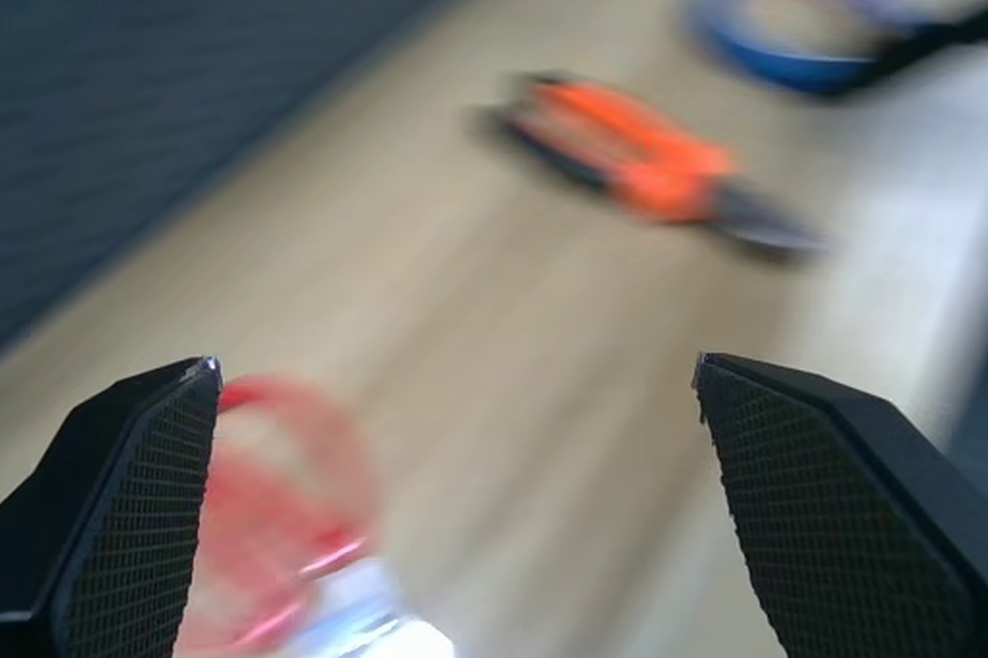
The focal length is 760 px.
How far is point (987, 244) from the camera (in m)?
0.321
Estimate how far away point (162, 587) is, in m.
0.081
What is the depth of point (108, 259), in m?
0.301
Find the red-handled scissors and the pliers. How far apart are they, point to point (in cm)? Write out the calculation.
Red-handled scissors: pixel (277, 532), depth ≈ 24.8 cm
Pliers: pixel (593, 133), depth ≈ 36.0 cm
Difference in the image plane ≈ 20.6 cm
Depth difference = 36.0 − 24.8 = 11.2 cm
Total distance = √(difference in the image plane² + depth difference²) = √(20.6² + 11.2²) = 23.4 cm
